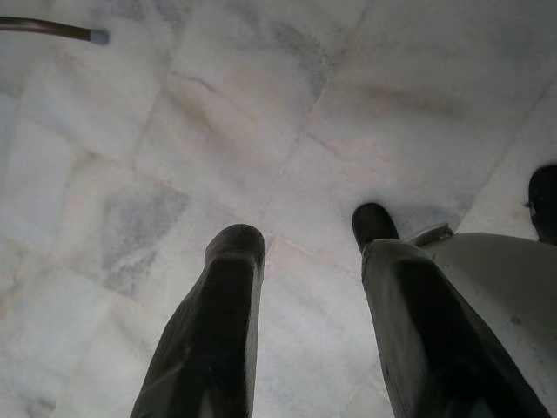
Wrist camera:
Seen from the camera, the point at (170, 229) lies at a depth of 72.0 cm.
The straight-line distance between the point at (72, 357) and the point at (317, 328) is 56.5 cm.
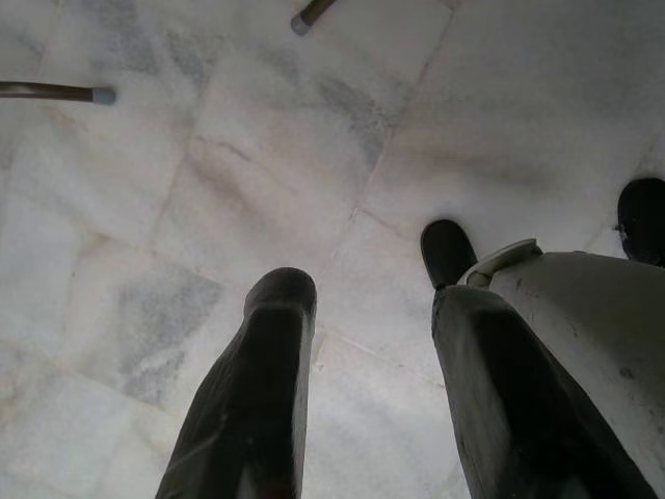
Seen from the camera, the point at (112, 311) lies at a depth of 73.6 cm.
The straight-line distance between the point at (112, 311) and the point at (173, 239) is 17.6 cm.
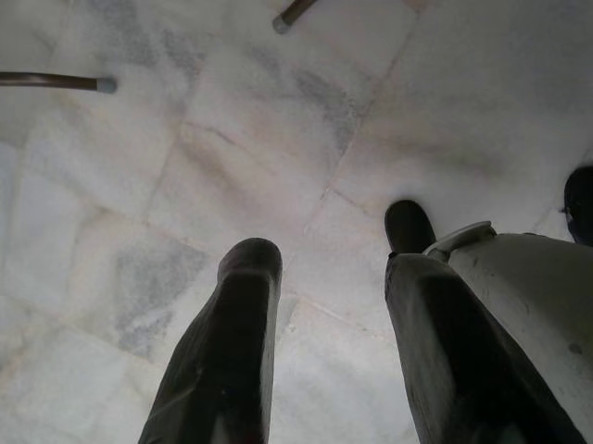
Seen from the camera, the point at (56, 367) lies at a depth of 80.0 cm.
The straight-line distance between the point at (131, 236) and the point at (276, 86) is 39.6 cm.
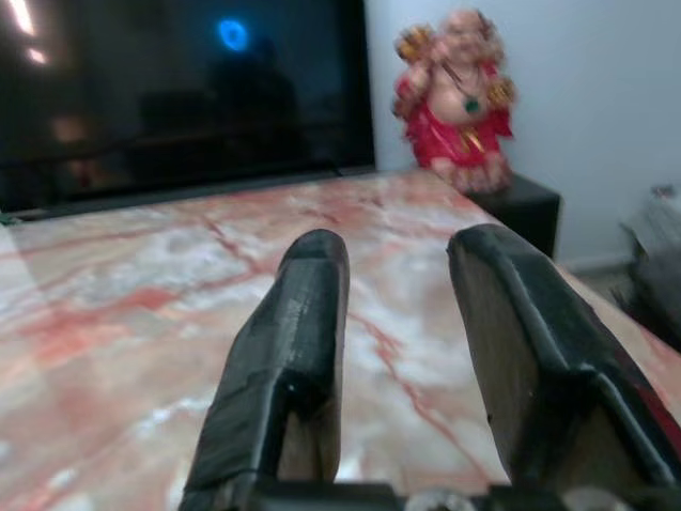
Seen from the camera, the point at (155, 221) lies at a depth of 73.0 cm.
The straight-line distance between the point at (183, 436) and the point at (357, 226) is 37.8 cm.
